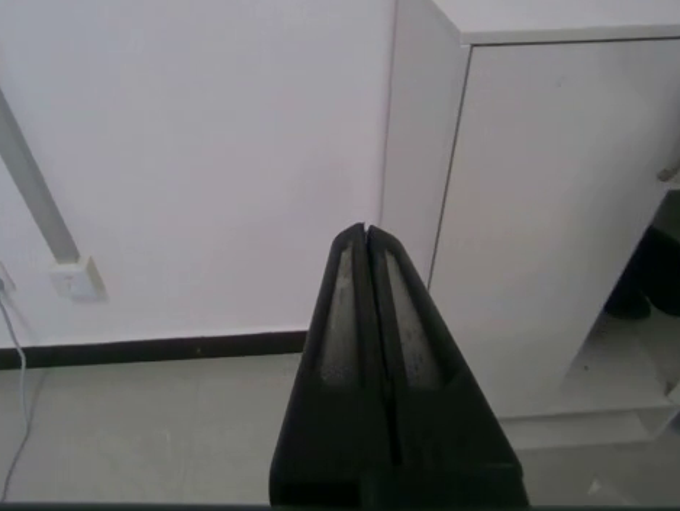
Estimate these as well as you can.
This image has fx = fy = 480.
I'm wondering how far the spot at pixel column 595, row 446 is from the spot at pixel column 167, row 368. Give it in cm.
approx. 99.5 cm

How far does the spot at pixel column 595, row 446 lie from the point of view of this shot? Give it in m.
approx. 1.041 m

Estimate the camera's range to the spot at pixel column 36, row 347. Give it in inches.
approx. 43.1 in

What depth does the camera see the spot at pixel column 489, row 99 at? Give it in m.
approx. 0.458 m

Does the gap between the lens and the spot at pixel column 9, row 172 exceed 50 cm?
yes

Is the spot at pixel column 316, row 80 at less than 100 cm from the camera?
yes

